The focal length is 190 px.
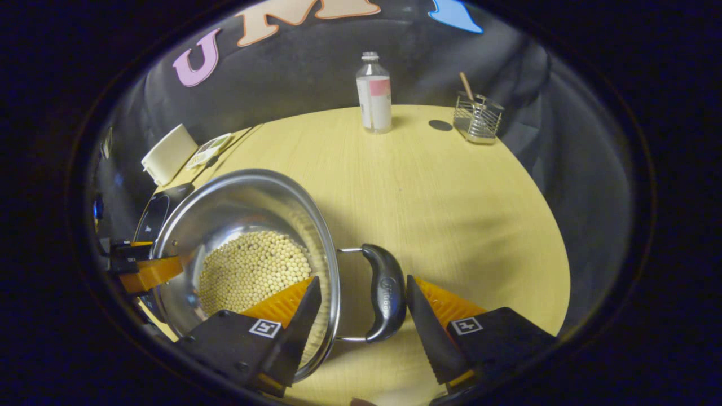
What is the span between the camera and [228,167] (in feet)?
1.068

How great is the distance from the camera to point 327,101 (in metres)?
0.410

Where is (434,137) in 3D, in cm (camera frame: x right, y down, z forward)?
(14.2, -15.6, 31.1)

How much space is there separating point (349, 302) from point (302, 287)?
0.212 feet

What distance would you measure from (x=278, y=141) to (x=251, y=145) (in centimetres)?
8.8

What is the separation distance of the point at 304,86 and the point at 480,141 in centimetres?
44.8

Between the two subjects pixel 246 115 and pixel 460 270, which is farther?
pixel 246 115

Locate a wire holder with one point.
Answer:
(478,118)

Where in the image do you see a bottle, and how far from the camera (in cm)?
(374, 93), 25.1 cm

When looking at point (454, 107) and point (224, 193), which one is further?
point (454, 107)

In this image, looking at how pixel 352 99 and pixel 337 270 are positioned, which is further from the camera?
pixel 352 99

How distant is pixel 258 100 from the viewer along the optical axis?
371mm

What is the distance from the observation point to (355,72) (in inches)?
12.91

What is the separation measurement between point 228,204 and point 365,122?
286 millimetres

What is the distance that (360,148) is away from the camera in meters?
0.302

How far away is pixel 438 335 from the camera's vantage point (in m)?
0.062

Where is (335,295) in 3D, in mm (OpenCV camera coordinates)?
(-17, 63, 100)

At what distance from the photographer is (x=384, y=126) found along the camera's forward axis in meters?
0.317

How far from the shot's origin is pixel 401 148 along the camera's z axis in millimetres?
294
